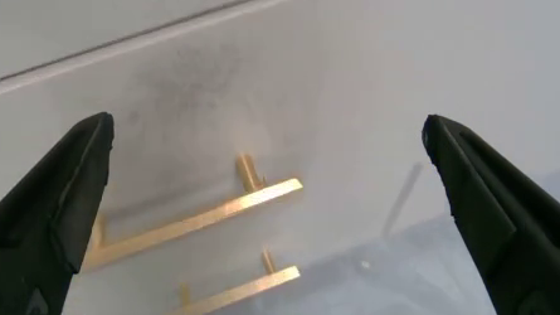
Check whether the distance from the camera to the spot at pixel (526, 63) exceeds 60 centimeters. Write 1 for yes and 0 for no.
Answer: 0
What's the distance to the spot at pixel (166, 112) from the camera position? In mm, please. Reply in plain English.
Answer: From where the picture was taken, the spot at pixel (166, 112) is about 241 millimeters away.
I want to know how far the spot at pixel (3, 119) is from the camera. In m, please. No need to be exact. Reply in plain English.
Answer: In this image, the depth of the spot at pixel (3, 119) is roughly 0.19 meters.
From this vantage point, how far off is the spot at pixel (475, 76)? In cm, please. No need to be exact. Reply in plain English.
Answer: From the viewpoint of this photo, the spot at pixel (475, 76) is 36 centimeters away.
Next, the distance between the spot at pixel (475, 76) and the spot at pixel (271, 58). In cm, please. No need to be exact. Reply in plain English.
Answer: A straight line from the spot at pixel (475, 76) to the spot at pixel (271, 58) would be 21 centimeters long.
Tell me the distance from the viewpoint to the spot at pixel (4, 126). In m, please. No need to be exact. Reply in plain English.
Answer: The spot at pixel (4, 126) has a depth from the camera of 0.20 meters.
